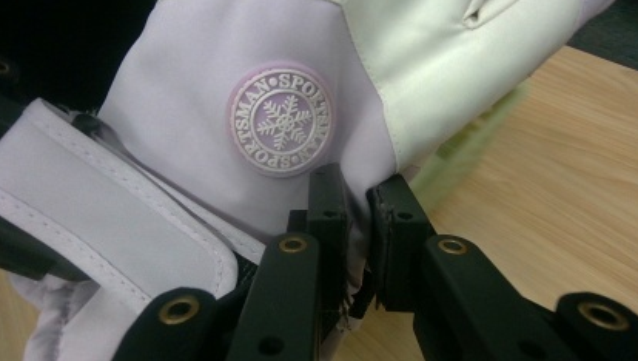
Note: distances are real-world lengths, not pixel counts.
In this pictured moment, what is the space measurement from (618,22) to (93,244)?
171.0cm

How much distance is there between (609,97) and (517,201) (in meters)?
0.149

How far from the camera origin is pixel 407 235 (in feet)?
0.247

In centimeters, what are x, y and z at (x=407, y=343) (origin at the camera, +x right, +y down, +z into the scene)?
(5.8, 10.7, 22.0)

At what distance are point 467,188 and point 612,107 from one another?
16.1 centimetres

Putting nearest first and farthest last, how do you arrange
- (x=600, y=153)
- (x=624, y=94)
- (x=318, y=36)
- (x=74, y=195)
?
(x=318, y=36)
(x=74, y=195)
(x=600, y=153)
(x=624, y=94)

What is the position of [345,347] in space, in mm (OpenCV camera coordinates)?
(18, 111, 223)

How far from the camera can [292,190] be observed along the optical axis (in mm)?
96

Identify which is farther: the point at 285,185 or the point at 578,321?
the point at 285,185

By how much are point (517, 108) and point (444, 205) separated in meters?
0.129

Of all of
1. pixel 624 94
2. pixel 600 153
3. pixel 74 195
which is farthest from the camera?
pixel 624 94

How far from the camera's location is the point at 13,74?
11.7 centimetres

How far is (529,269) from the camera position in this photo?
0.234 metres

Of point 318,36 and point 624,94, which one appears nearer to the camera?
point 318,36

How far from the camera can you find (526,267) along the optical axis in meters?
0.235

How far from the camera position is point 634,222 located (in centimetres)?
24.1

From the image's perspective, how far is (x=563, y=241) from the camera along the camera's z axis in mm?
241

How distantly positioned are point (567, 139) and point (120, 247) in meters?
0.336

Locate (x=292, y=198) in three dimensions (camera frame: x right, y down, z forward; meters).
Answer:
(-0.008, 0.005, 0.096)

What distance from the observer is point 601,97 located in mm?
305

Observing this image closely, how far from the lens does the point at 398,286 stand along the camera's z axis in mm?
79

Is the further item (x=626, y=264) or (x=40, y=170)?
(x=626, y=264)

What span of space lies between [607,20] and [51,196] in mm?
1710
